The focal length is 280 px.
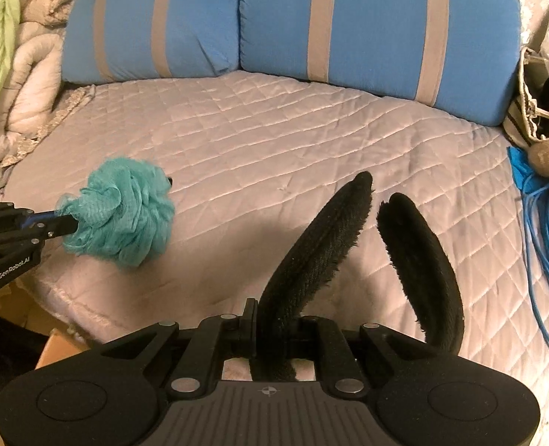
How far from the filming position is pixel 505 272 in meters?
0.247

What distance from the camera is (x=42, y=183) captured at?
1.343 ft

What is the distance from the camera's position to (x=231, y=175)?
1.205 ft

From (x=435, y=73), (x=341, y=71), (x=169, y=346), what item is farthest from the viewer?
(x=341, y=71)

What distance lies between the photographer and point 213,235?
306 millimetres

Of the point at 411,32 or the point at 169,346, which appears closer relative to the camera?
the point at 169,346

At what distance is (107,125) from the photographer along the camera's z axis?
1.644ft

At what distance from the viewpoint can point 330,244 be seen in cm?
9.3

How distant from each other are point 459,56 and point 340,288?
18.60 inches

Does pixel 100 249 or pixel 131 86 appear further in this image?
pixel 131 86

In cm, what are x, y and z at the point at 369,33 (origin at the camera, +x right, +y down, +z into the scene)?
(17.5, -35.1, 40.4)

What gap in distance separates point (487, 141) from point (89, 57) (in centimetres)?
98.1

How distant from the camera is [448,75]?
38.9 cm

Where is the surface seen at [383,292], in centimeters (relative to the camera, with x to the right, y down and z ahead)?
(10.6, 6.6, 25.0)

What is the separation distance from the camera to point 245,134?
0.429 metres

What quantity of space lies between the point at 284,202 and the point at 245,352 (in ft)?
0.828

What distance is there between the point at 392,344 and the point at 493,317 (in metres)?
0.254

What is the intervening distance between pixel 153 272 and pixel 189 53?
51.9cm

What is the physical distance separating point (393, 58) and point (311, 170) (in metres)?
0.296

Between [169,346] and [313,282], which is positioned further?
[313,282]

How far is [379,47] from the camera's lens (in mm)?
414

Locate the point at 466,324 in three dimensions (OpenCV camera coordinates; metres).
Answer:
(0.196, 0.099, 0.220)

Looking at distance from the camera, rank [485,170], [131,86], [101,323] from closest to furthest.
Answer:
[101,323]
[485,170]
[131,86]
